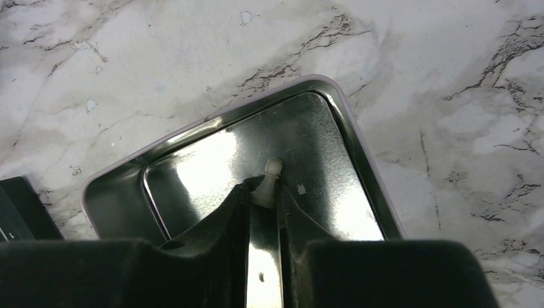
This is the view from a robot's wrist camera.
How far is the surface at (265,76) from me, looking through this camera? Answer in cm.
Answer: Approximately 15.0 cm.
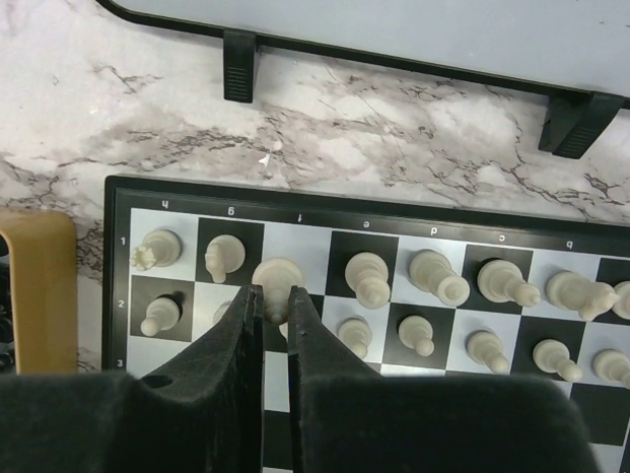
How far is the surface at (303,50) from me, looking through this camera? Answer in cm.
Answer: Approximately 18.9 cm.
